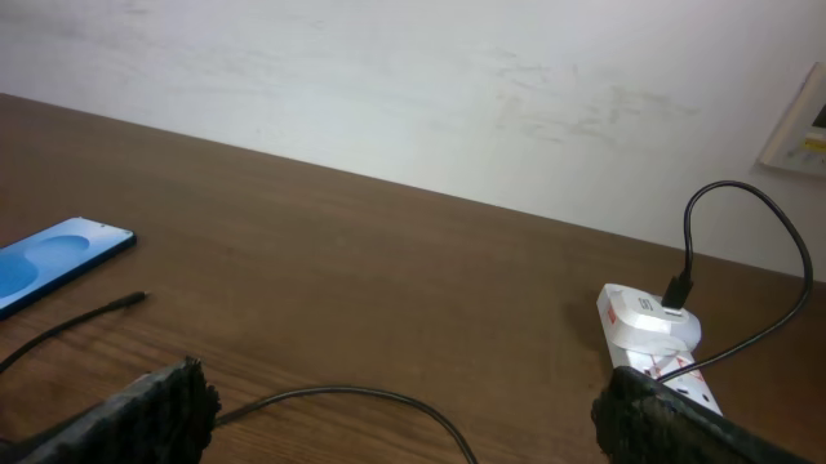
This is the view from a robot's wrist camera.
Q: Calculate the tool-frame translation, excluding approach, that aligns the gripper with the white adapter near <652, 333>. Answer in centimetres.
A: 19.3 centimetres to the right, 14.2 centimetres down
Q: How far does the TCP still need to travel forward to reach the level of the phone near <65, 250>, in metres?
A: 0.252 metres
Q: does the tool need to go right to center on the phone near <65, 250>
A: no
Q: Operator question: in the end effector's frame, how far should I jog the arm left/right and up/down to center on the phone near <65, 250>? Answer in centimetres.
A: 30.6 centimetres to the left, 9.7 centimetres down
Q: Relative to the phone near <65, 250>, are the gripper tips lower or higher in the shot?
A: lower
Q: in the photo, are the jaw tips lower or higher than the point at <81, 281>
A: lower
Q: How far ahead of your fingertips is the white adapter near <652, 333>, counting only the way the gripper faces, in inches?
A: 7.8 inches
